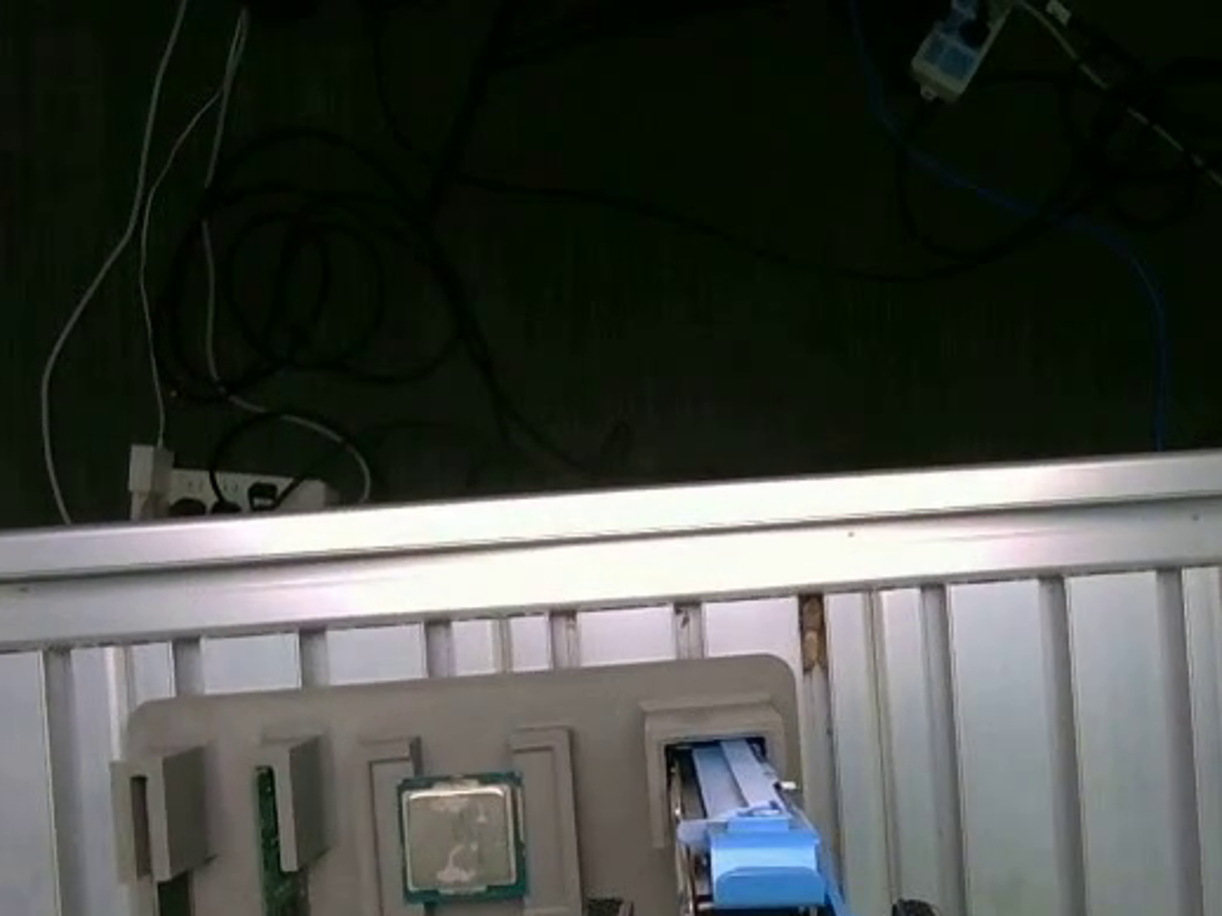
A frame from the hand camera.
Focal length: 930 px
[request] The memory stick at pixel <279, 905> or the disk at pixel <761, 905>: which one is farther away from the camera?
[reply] I'd go with the memory stick.
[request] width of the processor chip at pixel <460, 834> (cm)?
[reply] Something like 3.6 centimeters.
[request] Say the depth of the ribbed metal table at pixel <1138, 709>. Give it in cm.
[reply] 30.5 centimeters, roughly.
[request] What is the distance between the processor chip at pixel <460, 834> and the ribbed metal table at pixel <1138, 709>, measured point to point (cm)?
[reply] Straight line: 21.9 centimeters.
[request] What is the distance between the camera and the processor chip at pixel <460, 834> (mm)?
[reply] Roughly 274 millimeters.
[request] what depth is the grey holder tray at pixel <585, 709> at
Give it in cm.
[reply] It's 28.8 centimeters away.
